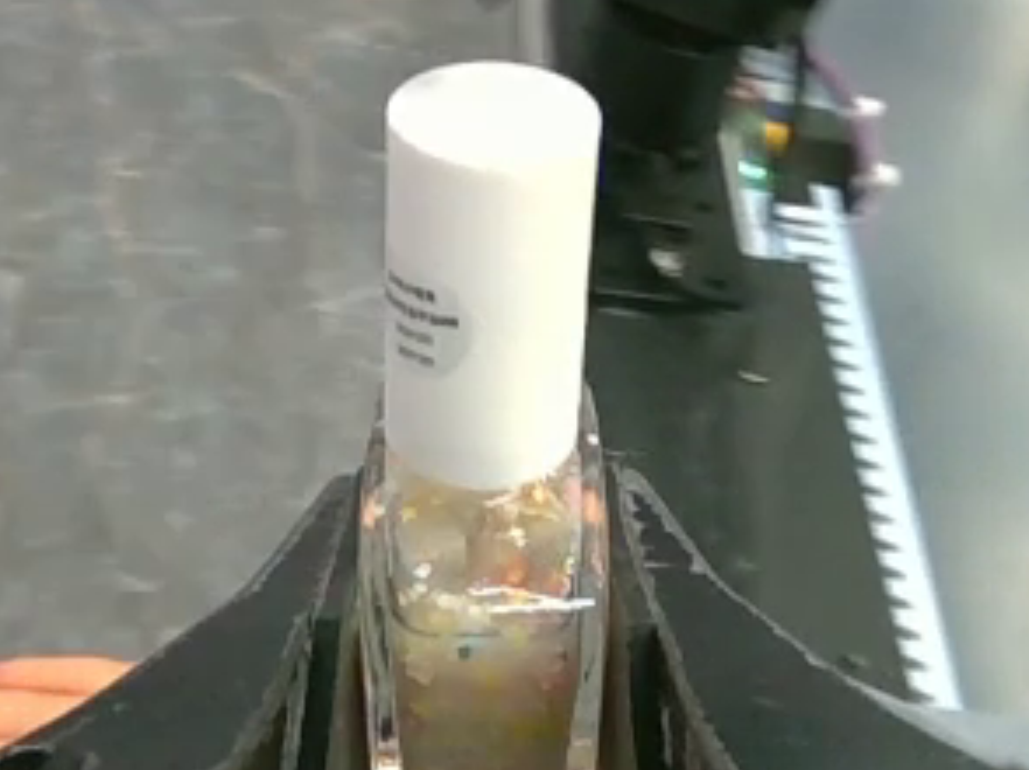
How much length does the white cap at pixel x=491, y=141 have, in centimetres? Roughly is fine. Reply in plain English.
The length of the white cap at pixel x=491, y=141 is about 3 centimetres.

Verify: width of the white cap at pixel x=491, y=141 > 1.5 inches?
No.

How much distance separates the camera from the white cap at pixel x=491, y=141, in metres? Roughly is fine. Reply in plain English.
The white cap at pixel x=491, y=141 appears at a camera distance of 0.10 metres.

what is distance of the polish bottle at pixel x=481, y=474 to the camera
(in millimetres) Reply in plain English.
The range from the camera to the polish bottle at pixel x=481, y=474 is 111 millimetres.

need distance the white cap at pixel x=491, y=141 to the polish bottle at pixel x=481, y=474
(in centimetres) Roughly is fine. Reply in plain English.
The white cap at pixel x=491, y=141 and the polish bottle at pixel x=481, y=474 sit about 3 centimetres from each other.

